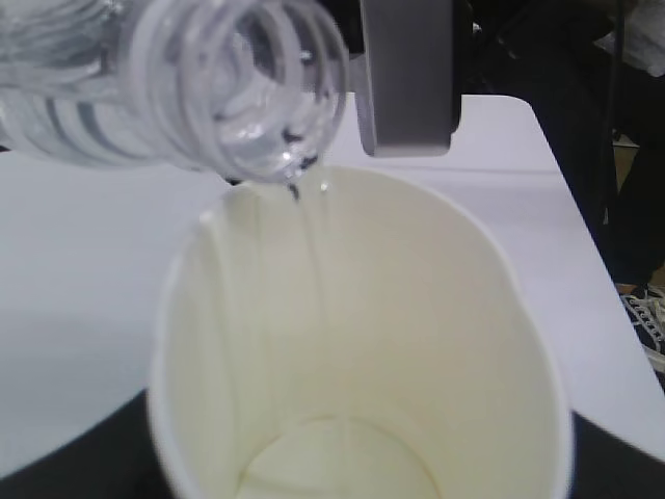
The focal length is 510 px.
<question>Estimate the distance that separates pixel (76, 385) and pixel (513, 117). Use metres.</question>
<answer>My estimate is 0.415 m.</answer>
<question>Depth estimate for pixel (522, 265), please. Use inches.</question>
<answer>Roughly 12.1 in from the viewpoint.</answer>
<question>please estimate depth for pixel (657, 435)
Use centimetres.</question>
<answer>Approximately 21.9 cm.</answer>
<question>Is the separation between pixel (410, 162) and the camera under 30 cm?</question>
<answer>no</answer>
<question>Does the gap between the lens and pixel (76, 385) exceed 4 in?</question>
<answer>yes</answer>
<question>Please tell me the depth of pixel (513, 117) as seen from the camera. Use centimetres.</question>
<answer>Its depth is about 48.0 cm.</answer>
